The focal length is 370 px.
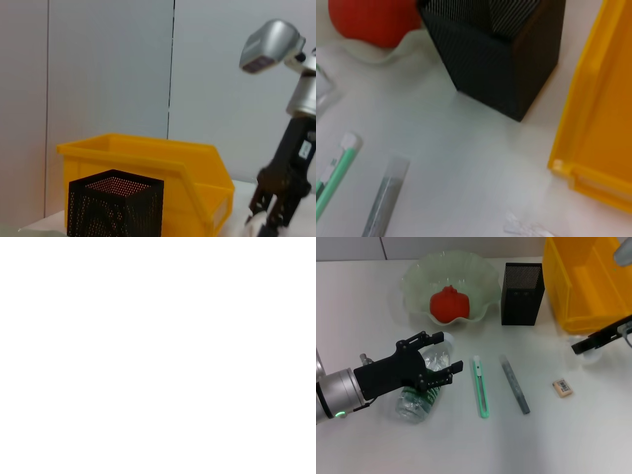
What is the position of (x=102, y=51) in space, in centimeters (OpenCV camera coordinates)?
(-9.7, -11.9, 65.4)

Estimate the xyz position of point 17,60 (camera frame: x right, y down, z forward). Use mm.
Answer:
(-185, -77, 496)

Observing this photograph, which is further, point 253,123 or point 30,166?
point 253,123

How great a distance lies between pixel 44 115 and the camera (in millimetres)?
546

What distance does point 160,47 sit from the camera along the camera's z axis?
84.2 cm

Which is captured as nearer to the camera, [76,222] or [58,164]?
[76,222]

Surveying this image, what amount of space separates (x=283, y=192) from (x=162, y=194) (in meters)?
0.140

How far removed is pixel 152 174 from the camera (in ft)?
1.491

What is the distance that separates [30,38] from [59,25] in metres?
0.062

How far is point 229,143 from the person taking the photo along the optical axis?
0.853 meters

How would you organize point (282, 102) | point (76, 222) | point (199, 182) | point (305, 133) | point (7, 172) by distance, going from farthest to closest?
point (282, 102)
point (199, 182)
point (7, 172)
point (305, 133)
point (76, 222)

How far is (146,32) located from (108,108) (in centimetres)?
20.2

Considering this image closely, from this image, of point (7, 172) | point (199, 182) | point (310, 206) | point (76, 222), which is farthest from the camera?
point (310, 206)

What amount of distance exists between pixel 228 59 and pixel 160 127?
0.222 metres

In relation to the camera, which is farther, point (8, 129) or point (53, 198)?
point (53, 198)

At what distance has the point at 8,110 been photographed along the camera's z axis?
489 millimetres

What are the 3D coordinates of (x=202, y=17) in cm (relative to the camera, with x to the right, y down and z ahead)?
(10.3, -23.4, 85.6)

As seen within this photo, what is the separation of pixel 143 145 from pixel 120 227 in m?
0.256

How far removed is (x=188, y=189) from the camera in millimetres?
439

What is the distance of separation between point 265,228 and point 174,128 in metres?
0.497

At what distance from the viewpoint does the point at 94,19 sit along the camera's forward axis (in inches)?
24.65

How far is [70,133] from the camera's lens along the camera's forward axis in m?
0.598

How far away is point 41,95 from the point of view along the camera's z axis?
0.536 metres
